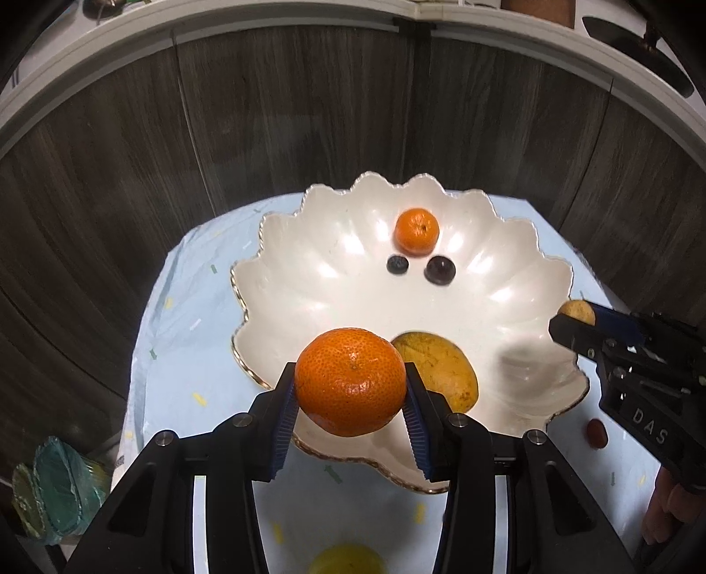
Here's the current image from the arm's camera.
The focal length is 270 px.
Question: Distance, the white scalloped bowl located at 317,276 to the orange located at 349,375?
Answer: 16.6 cm

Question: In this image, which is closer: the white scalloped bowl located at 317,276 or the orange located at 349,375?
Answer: the orange

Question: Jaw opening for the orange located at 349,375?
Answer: 4.1 cm

